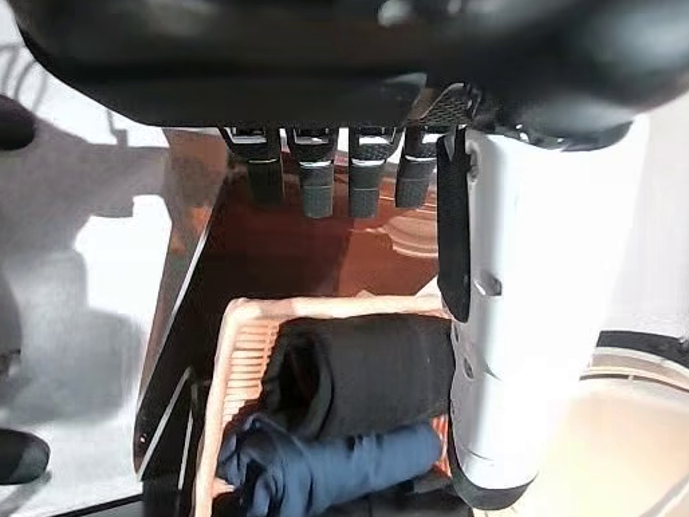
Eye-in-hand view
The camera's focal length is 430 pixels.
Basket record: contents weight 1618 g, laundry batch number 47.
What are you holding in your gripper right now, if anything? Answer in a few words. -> Nothing
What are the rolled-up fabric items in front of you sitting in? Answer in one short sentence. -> They are sitting in an orange-pink basket.
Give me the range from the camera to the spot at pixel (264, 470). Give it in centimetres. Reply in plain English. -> Around 25.0 cm.
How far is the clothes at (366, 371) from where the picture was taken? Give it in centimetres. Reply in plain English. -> Roughly 25.1 cm from the viewpoint.
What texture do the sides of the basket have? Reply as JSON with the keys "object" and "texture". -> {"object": "basket", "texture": "woven or ribbed"}
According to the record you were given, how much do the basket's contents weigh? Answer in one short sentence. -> The basket's contents weigh 1618 g.
